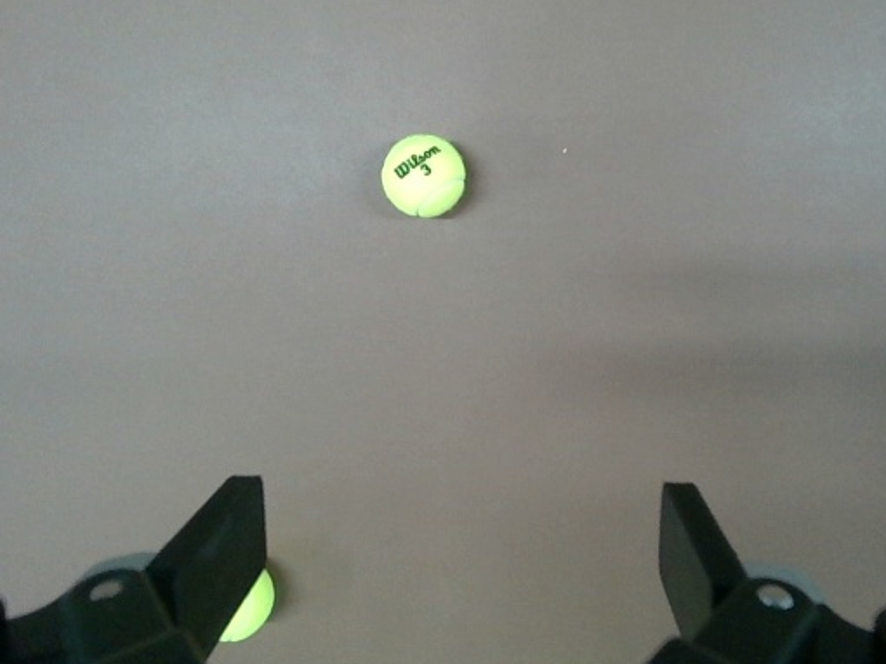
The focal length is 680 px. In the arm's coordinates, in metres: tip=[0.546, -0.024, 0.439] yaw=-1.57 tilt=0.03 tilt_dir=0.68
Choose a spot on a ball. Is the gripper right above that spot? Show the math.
Ball: at (424, 169)
Going straight down, the gripper lands at: (505, 303)
Error right in the picture ≈ -0.060 m
Error up in the picture ≈ 0.116 m
Picture right, in the arm's axes = (cos(yaw), sin(yaw)) = (cos(-1.57), sin(-1.57)) = (0.001, -1.000)
Picture up, in the arm's axes = (-sin(yaw), cos(yaw)) = (1.000, 0.001)
Move = error right * picture right + error up * picture up = -0.060 * (0.001, -1.000) + 0.116 * (1.000, 0.001) = (0.116, 0.060) m
New position = tip + move = (0.546, -0.024) + (0.116, 0.060) = (0.662, 0.036) m
Length of the move = sqrt(0.116^2 + 0.060^2) = 0.131 m
Lined up (within 0.02 m)? 0.131 >= 0.02, so no
